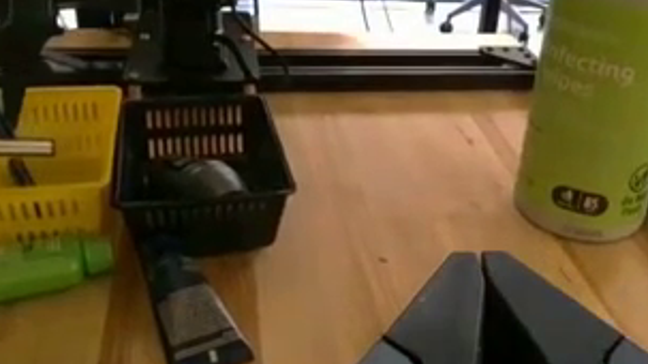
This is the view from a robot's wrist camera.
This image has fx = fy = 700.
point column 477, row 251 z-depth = 0.493 m
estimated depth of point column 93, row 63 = 0.703 m
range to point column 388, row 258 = 0.483 m
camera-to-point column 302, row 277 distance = 0.463 m
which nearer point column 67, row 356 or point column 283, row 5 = point column 67, row 356
